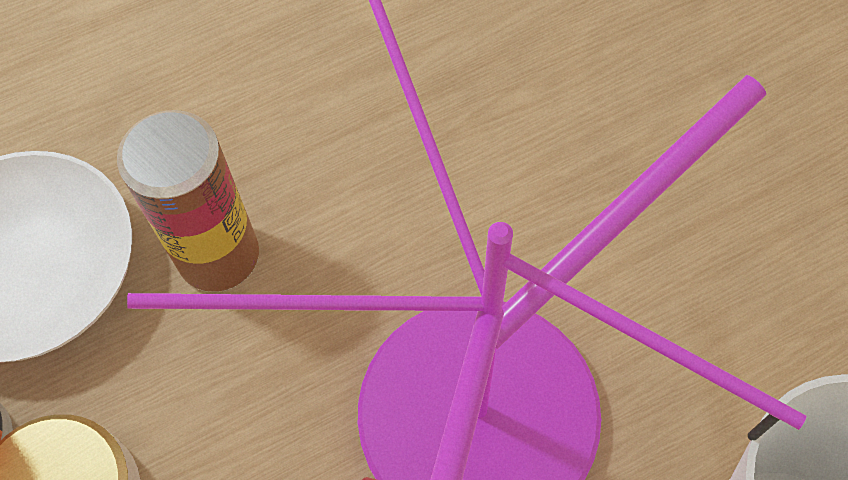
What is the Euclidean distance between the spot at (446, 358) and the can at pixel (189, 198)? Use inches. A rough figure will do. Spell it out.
seven inches
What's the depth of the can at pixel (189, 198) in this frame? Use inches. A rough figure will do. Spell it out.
twenty inches
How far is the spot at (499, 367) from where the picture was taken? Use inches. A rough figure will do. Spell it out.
twenty-three inches
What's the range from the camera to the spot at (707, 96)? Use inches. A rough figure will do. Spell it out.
twenty-seven inches
